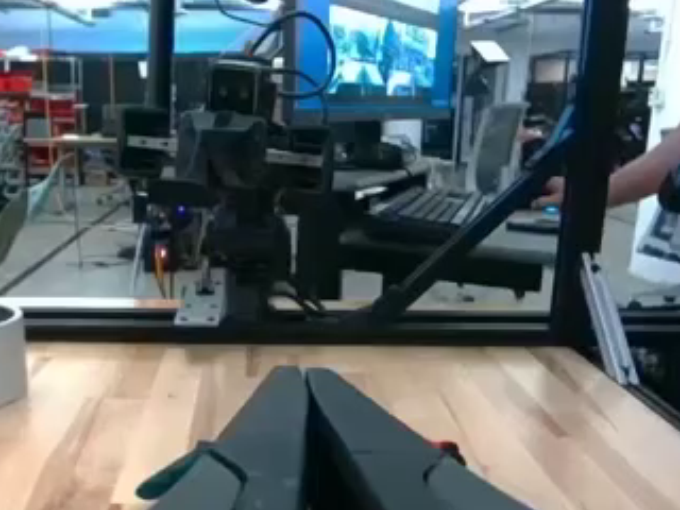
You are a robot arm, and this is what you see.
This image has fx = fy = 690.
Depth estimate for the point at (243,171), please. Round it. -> I'd say 0.57 m.
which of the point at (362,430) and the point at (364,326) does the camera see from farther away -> The point at (364,326) lies farther out.
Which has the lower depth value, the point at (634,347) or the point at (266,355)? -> The point at (266,355) is nearer.
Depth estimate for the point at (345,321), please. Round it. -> 0.80 m.
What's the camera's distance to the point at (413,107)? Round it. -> Looks like 1.53 m.
